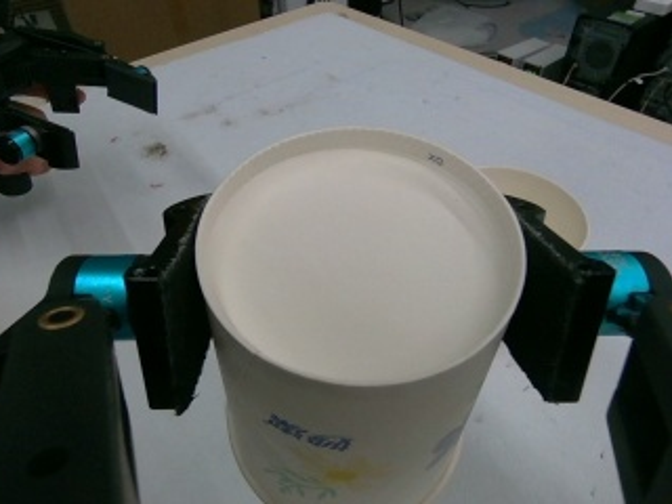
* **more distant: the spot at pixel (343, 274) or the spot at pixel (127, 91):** the spot at pixel (127, 91)
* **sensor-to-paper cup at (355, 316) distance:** 78 mm
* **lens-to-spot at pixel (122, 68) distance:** 293 mm
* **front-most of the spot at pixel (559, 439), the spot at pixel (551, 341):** the spot at pixel (551, 341)
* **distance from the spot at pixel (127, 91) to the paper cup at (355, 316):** 289 mm
